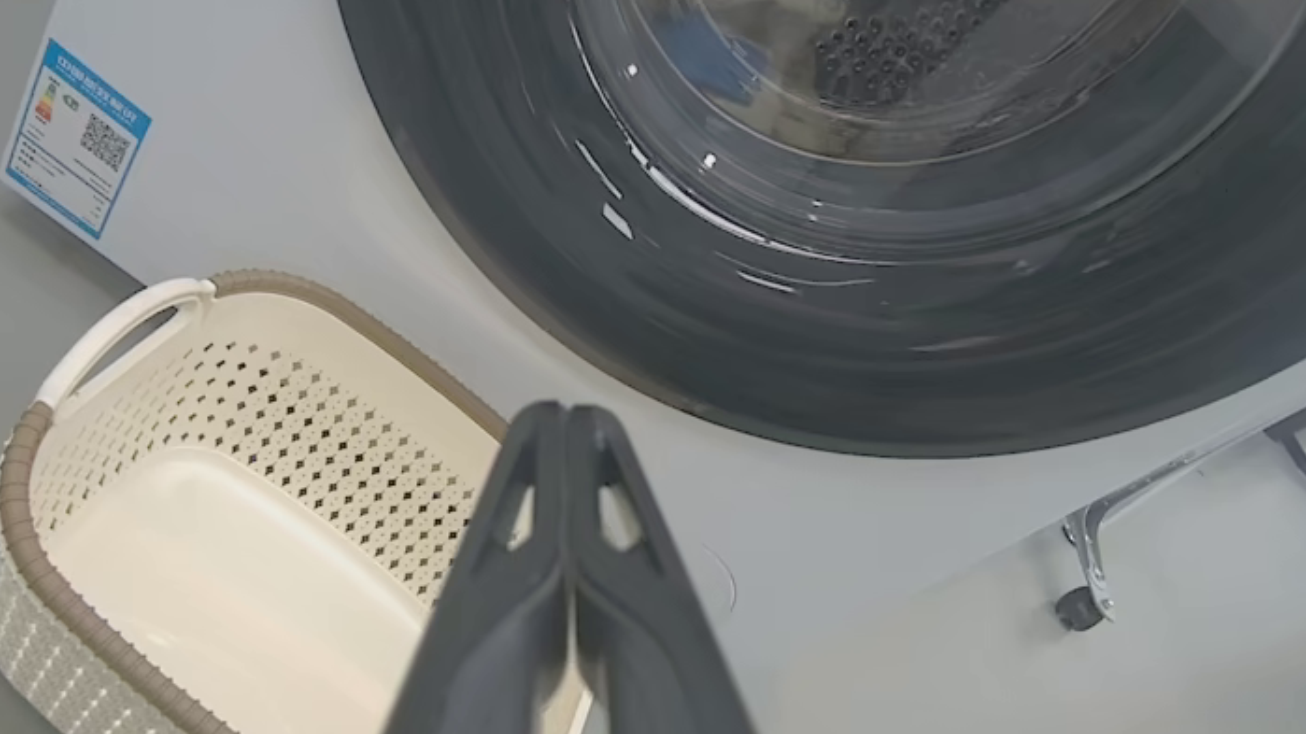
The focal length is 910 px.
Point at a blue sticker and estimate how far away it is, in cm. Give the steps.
Pixel: (81, 122)
Opposite edges: (22, 116), (131, 165)
Size in pixels = √((131 − 22)² + (165 − 116)²) = 120 px
Real size ≈ 6.2 cm
Distance = focal length × real size / size in pixels = 910 × 6.2 / 120 = 47.0 cm
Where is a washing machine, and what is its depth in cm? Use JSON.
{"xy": [746, 144], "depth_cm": 41.7}
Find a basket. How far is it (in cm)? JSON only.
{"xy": [240, 477], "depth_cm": 51.8}
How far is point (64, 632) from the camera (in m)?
0.31
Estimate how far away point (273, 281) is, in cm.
45.9
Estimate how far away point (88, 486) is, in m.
0.46
